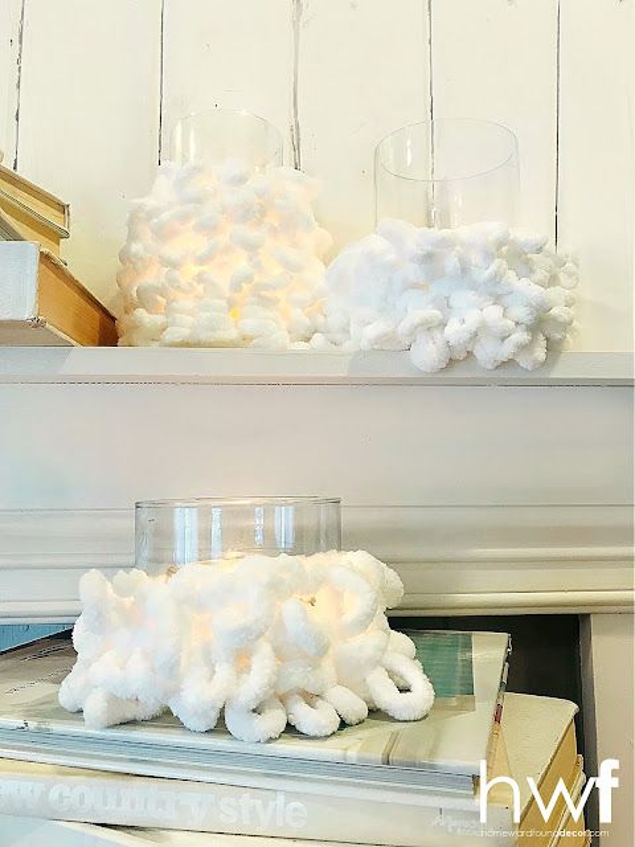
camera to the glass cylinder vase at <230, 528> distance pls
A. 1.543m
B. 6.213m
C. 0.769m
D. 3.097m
C
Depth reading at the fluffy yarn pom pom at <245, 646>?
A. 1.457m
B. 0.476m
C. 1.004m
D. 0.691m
D
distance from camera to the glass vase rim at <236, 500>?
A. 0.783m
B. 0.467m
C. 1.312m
A
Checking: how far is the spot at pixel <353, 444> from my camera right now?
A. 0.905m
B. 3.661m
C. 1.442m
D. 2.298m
A
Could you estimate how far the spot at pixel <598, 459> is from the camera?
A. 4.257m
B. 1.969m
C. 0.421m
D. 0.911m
D
